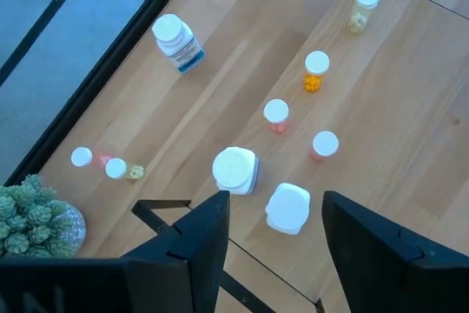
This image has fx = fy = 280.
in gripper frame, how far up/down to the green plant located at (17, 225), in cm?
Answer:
12.4 centimetres down
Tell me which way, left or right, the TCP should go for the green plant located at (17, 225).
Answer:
left
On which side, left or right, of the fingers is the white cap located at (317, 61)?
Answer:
right
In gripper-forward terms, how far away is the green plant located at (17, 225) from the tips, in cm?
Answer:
17.5 centimetres
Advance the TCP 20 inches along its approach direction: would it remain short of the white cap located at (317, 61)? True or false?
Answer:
false
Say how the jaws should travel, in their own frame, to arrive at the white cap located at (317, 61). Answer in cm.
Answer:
6.5 centimetres right; 5.1 centimetres up; 23.3 centimetres forward
